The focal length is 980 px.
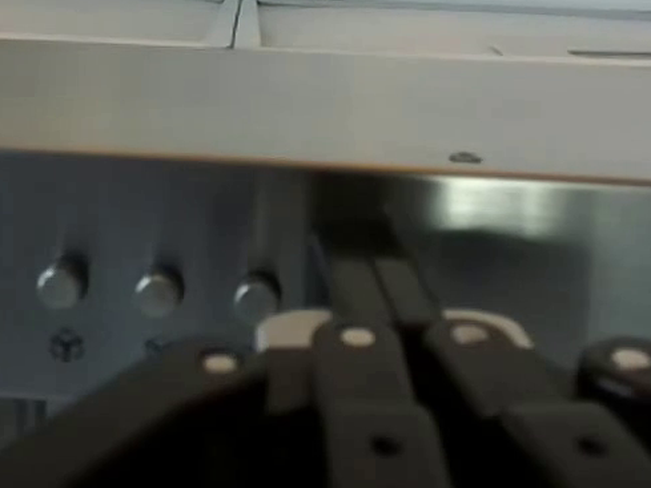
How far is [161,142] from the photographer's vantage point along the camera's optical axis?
0.177m

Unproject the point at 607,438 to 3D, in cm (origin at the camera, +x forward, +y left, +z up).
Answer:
(10.5, -2.7, -1.9)

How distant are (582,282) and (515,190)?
0.021 m

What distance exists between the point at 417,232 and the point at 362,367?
0.197 ft

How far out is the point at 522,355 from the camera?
5.07 inches

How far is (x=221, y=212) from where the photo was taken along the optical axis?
0.173 m

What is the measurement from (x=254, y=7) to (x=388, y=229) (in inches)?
16.64

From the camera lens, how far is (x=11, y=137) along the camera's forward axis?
0.173 meters

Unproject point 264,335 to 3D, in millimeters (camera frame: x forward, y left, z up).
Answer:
(145, 9, -13)

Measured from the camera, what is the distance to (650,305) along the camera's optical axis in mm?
185

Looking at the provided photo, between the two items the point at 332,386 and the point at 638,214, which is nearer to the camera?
the point at 332,386

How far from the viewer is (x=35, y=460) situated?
0.324 ft

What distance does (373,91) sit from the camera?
9.53 inches

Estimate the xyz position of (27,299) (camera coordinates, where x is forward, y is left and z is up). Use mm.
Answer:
(176, 55, -11)

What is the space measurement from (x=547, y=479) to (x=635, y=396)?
2.8cm

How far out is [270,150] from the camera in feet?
0.578

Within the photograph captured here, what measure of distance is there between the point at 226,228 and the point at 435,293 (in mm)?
39

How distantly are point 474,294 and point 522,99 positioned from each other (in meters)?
0.078

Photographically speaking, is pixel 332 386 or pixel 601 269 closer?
pixel 332 386

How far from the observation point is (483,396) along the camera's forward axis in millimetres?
116

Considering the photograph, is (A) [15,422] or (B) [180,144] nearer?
(B) [180,144]

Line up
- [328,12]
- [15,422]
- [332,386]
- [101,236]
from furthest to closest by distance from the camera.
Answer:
[328,12]
[15,422]
[101,236]
[332,386]

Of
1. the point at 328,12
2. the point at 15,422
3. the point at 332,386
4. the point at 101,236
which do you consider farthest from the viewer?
the point at 328,12
